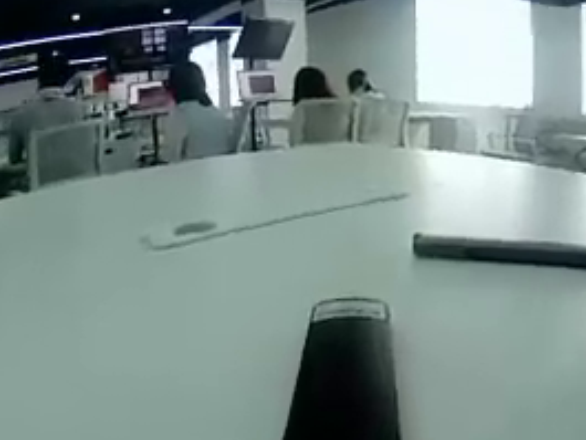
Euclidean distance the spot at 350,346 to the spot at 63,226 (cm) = 44
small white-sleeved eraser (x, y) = No small white-sleeved eraser in view.
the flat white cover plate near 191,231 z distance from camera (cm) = 42
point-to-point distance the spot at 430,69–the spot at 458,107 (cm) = 61
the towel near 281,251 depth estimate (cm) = Towel not visible.
